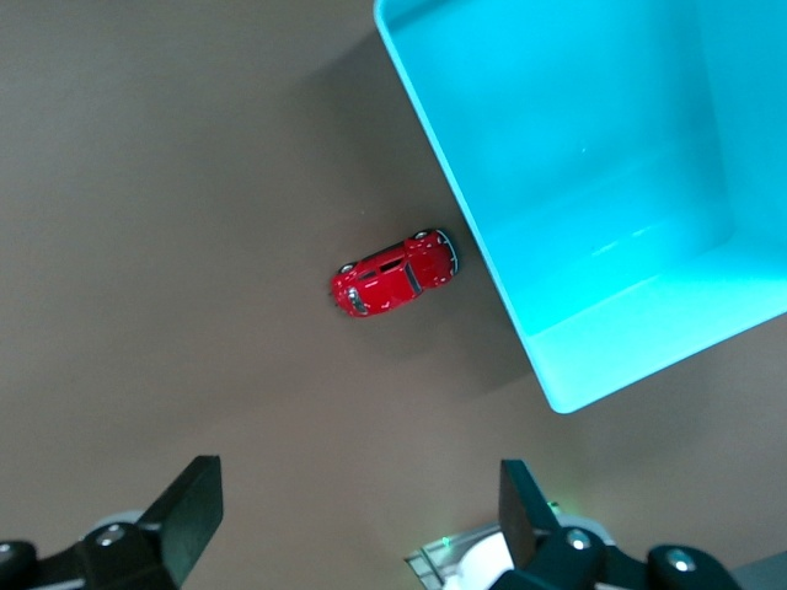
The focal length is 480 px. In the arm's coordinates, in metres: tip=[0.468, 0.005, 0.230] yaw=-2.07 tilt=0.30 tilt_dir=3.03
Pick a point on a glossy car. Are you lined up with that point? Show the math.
Glossy car: at (384, 282)
Spot straight below the gripper: (345, 260)
Offset right in the image ≈ 0.028 m
Offset up in the image ≈ -0.012 m
Image right, in the arm's axes = (cos(yaw), sin(yaw)) = (cos(-2.07), sin(-2.07)) = (-0.479, -0.878)
Image up, in the arm's axes = (-sin(yaw), cos(yaw)) = (0.878, -0.479)
Move = offset right × image right + offset up × image up = 0.028 × (-0.479, -0.878) + (-0.012) × (0.878, -0.479) = (-0.024, -0.019) m
New position = tip + move = (0.468, 0.005) + (-0.024, -0.019) = (0.444, -0.014) m
Length of the move = √((-0.024)² + (-0.019)²) = 0.031 m
Lined up (within 0.02 m)? 0.031 ≥ 0.02, so no
